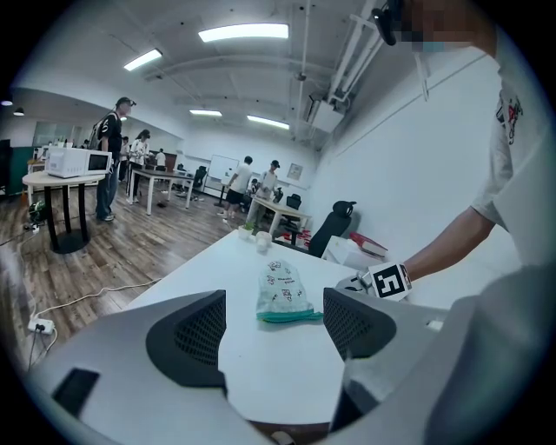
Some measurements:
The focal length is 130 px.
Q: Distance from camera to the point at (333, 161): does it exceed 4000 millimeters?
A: no
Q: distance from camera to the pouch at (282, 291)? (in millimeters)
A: 258 millimeters
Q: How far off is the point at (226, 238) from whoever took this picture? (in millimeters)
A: 511 millimeters
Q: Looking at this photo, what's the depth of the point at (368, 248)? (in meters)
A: 0.684 meters
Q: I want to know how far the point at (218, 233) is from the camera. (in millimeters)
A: 2269 millimeters
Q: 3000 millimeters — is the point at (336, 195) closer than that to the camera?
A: yes
